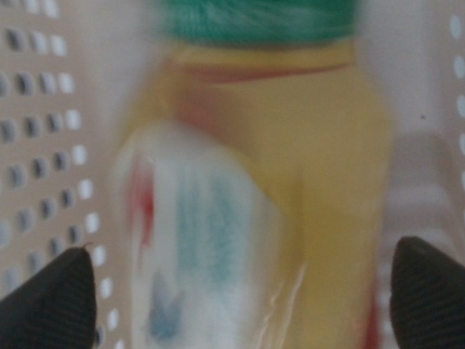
do i go right to grab the blurred yellow-tea bottle @ (313, 177)? Write 1 for yes and 0 for no.
1
How far does the blurred yellow-tea bottle @ (313, 177) lie from the point of view of this shot?
roughly 8.6in
